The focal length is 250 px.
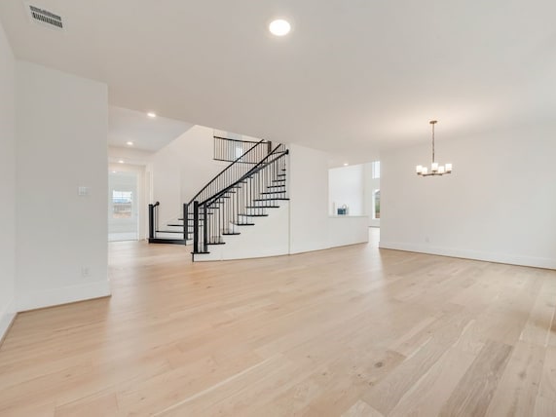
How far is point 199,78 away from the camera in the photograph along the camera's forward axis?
2920 millimetres

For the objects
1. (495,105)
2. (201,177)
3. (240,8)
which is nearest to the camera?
(240,8)

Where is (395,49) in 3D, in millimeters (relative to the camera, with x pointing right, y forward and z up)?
(1125, 2394, 1521)

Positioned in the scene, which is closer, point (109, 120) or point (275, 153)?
point (109, 120)

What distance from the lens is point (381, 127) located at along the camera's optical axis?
4.73 meters

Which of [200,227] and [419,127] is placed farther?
[200,227]

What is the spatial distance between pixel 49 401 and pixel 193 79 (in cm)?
302

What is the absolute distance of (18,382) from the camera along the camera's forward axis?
1529 millimetres

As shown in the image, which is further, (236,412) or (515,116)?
(515,116)

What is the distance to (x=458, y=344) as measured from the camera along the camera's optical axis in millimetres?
1969

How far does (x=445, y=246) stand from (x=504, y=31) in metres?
4.70

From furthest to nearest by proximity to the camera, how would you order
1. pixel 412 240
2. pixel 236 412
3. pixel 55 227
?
pixel 412 240 > pixel 55 227 > pixel 236 412

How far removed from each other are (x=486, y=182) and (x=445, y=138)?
1248 millimetres

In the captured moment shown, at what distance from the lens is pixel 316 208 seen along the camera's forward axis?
6.58m

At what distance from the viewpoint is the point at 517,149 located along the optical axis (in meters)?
4.82

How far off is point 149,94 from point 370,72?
9.07 ft

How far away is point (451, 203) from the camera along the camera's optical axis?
5683 mm

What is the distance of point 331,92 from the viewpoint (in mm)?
3275

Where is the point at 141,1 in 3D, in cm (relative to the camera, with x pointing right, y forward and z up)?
(-100, 184, 152)

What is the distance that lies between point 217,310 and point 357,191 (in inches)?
522

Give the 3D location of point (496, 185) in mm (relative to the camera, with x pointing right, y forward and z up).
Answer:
(4409, 5061, 461)

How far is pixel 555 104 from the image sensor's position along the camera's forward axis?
3.78 m

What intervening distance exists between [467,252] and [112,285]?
6.66 m
